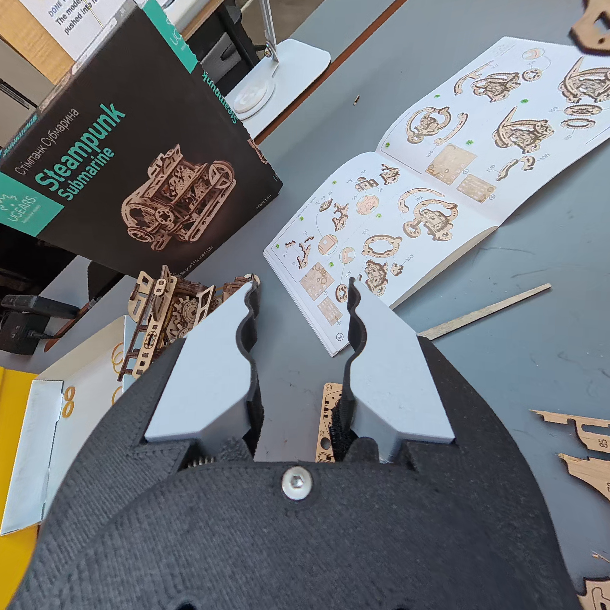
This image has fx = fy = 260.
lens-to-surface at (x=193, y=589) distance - 3.9 centimetres
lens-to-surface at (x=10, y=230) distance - 130.5 centimetres
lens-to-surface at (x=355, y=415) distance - 7.1 centimetres
